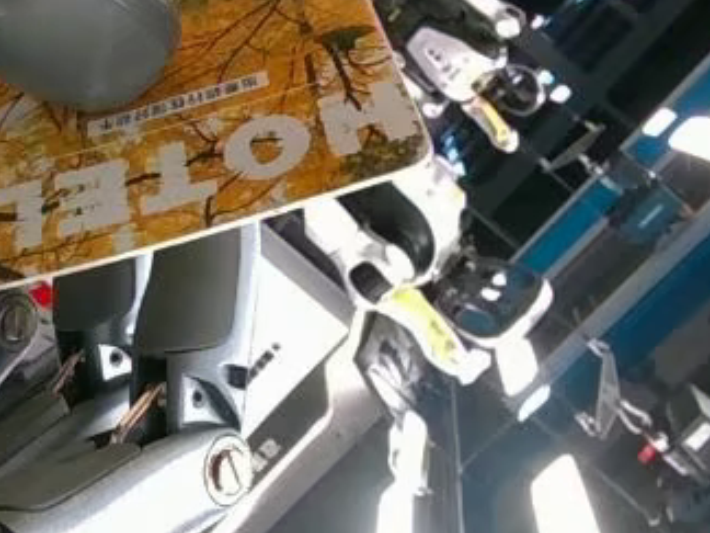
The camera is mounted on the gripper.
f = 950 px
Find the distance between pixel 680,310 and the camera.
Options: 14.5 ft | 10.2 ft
14.5 ft
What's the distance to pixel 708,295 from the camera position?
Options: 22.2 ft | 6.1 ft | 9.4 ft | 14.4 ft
14.4 ft
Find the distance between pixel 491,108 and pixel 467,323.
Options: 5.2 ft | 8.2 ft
8.2 ft
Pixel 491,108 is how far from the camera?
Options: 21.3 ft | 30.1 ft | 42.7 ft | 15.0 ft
15.0 ft
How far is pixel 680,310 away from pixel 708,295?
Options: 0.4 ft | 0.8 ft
0.4 ft
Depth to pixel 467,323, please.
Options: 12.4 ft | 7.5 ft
7.5 ft
